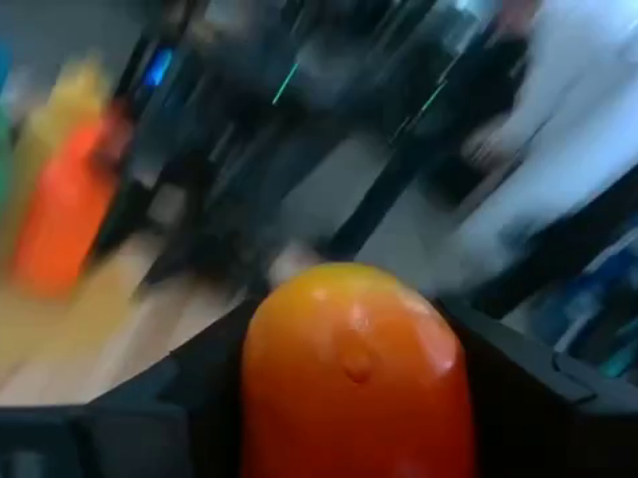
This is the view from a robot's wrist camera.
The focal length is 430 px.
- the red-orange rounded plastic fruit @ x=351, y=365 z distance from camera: 7.4 centimeters
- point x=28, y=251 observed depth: 40.1 centimeters
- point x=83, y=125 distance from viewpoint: 36.2 centimeters
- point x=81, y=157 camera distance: 36.4 centimeters
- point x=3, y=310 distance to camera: 37.9 centimeters
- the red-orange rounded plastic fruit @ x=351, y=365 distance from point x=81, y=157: 36.9 centimeters
